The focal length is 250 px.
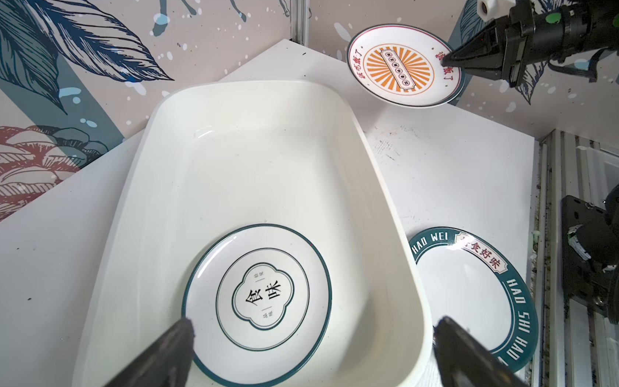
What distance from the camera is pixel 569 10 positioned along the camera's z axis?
0.29 meters

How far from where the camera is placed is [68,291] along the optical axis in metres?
0.33

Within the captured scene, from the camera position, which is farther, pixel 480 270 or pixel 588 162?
pixel 588 162

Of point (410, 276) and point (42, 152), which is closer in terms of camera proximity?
point (410, 276)

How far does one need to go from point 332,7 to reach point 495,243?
0.66 metres

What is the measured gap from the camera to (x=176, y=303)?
0.32 metres

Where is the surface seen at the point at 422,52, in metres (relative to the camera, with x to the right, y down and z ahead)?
(0.186, -0.217, 0.397)

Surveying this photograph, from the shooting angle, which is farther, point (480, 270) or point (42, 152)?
point (42, 152)

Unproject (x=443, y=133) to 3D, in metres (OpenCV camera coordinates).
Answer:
(0.296, -0.125, 0.541)

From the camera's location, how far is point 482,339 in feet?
1.04

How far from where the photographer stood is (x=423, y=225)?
0.41m

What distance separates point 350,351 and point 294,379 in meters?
0.07

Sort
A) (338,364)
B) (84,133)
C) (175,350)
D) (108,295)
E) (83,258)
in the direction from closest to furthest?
(175,350), (108,295), (338,364), (83,258), (84,133)

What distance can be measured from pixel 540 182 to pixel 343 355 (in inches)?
20.08

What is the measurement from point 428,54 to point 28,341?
645 mm

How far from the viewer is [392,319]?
30.4cm

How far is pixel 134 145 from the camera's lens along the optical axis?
1.547ft

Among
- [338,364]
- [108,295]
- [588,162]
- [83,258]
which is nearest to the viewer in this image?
[108,295]

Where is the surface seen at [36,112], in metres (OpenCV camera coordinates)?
(-0.403, -0.113, 0.370)

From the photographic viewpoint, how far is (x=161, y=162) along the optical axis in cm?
38.4

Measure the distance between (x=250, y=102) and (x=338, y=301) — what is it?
361mm

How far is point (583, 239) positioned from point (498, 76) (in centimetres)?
27.0

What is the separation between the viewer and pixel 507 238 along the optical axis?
1.324 ft
